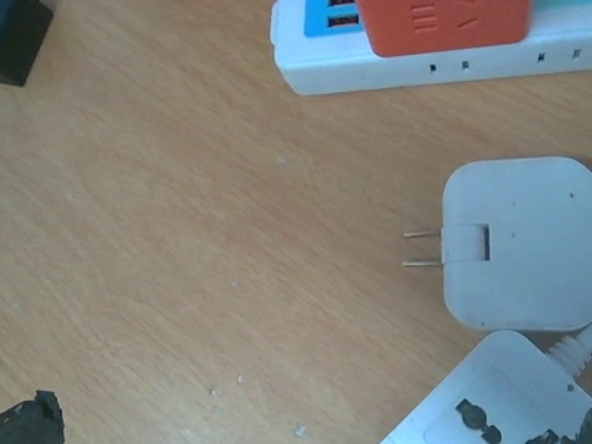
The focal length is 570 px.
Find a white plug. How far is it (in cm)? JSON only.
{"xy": [523, 238], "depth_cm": 20.7}
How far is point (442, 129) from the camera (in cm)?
24.2
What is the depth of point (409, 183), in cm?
24.0
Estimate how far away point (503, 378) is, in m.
0.18
